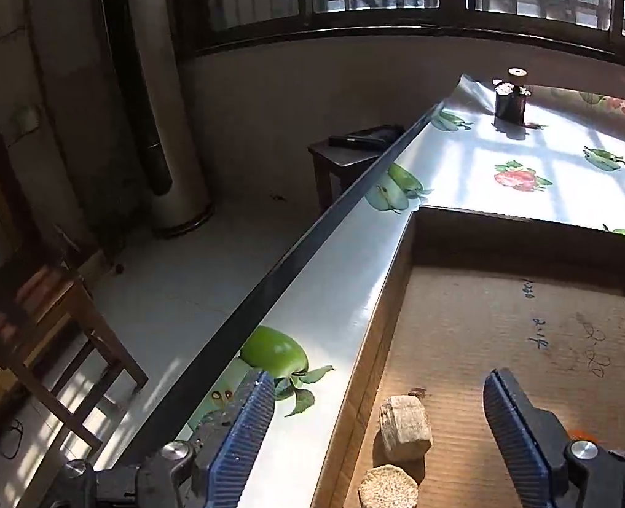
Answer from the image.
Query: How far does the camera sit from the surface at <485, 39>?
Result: around 102.8cm
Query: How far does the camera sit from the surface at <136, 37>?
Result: around 131.6cm
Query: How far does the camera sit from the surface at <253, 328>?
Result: around 24.9cm
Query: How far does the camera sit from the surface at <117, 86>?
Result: around 149.9cm
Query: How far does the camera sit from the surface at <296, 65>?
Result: around 143.3cm
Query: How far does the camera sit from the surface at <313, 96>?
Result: around 148.6cm
